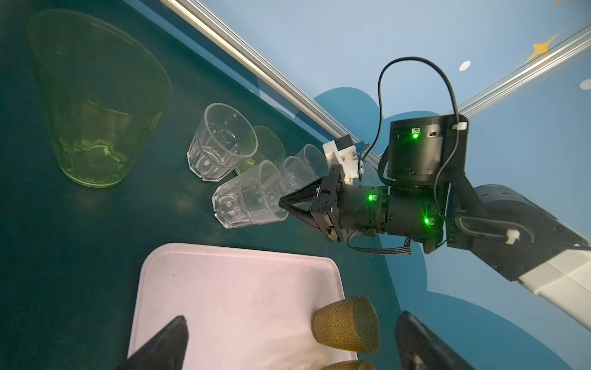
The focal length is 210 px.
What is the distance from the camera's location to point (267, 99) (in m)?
0.541

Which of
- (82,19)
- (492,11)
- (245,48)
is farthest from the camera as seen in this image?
(492,11)

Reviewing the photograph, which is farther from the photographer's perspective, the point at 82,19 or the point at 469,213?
the point at 469,213

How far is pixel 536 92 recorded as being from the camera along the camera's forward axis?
583mm

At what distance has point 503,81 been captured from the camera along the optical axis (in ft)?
2.007

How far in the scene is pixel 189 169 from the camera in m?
0.317

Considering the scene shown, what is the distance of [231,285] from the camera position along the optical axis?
0.296 meters

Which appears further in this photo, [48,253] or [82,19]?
[48,253]

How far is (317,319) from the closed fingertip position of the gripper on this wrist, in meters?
0.305

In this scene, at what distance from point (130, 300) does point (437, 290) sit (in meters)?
0.747

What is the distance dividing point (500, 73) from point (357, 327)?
0.803 m

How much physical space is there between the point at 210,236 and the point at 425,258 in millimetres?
663

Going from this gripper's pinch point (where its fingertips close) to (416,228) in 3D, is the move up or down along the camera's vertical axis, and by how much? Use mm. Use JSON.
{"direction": "up", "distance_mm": 21}

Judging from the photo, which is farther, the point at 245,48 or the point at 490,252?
the point at 245,48

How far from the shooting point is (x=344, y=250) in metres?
0.538

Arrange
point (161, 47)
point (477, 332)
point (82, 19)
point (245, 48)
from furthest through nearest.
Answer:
point (477, 332)
point (245, 48)
point (161, 47)
point (82, 19)

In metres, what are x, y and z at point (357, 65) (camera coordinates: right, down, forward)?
(0.168, -0.315, 0.527)

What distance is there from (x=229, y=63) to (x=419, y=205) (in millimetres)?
459

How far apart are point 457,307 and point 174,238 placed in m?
0.736

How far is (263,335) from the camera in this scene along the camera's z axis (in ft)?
0.989

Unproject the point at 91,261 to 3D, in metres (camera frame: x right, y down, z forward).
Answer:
(-0.201, 0.060, 0.206)

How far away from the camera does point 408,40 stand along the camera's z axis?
1.628ft

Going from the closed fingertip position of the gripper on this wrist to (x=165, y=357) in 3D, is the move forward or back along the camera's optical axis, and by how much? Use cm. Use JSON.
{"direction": "back", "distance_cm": 2.2}

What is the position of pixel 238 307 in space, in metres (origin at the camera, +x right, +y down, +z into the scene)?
(-0.075, 0.145, 0.292)

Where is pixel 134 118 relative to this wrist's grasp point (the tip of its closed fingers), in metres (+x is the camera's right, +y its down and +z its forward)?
(-0.121, -0.107, 0.064)

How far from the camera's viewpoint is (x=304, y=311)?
1.222ft

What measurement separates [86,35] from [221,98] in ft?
0.908
